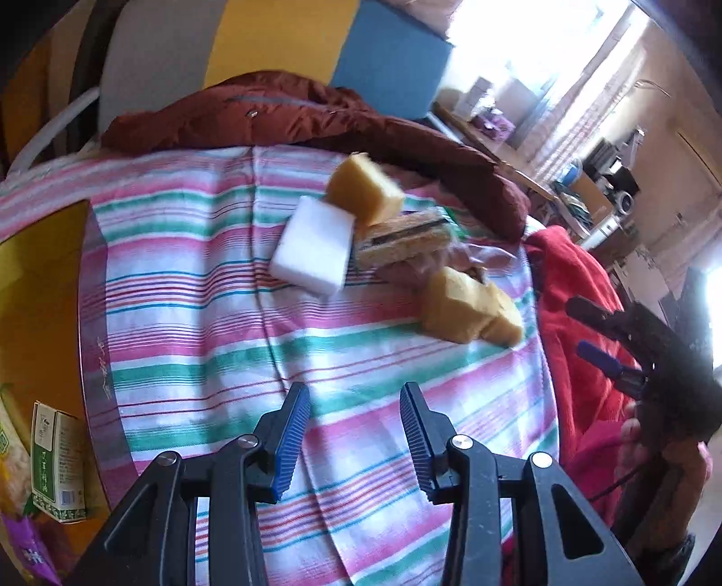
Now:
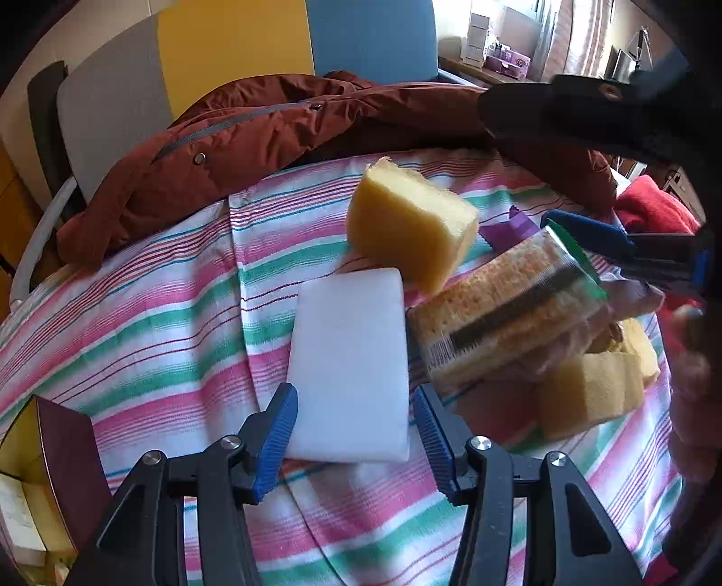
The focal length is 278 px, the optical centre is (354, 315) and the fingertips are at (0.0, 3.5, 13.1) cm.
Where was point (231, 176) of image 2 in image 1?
[263, 133]
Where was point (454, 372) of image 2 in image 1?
[370, 255]
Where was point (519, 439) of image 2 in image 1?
[403, 322]
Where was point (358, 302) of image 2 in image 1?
[326, 214]
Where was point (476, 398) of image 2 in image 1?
[380, 289]
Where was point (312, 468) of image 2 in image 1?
[277, 287]
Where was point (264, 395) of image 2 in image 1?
[257, 247]
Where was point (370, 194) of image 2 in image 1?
[349, 166]
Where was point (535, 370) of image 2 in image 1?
[418, 270]
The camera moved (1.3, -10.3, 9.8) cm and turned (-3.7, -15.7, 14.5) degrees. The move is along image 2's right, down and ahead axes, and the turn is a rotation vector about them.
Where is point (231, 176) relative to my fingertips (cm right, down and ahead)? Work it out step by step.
Same point in image 1: (263, 133)
Lens distortion: too large to triangulate
Depth ≈ 20.2 cm
Right of the camera ≈ -10.6 cm
Down from the camera ≈ -12.0 cm
From the fingertips = (right, down, depth) − fingertips = (-10.6, -12.0, 20.2) − (0.0, 3.5, 13.1) = (-10.6, -15.5, 7.1) cm
Between the fingers? no
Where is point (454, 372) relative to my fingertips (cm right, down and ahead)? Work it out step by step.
Same point in image 1: (370, 255)
Lens distortion: small
Without the rotation = (370, 255) rotated by (3.7, 15.7, -14.5) degrees = (430, 220)
Disparity in y = 220 − 372 = -152 px
Pixels from centre = 220 − 315 = -95 px
Depth = (focal length × move down − pixels from centre × move ahead) ÷ disparity = (278 × (-10.3) − (-95) × 9.8) ÷ (-152) = (-2863.4 − (-931)) ÷ (-152) = -1932.4 ÷ (-152) = 12.7 cm
Right of the camera ≈ 4.9 cm
Down from the camera ≈ 2.8 cm
From the fingertips = (right, down, depth) − fingertips = (4.9, 2.8, 12.7) − (0.0, 3.5, 13.1) = (4.9, -0.7, -0.4) cm
Between the fingers? maybe
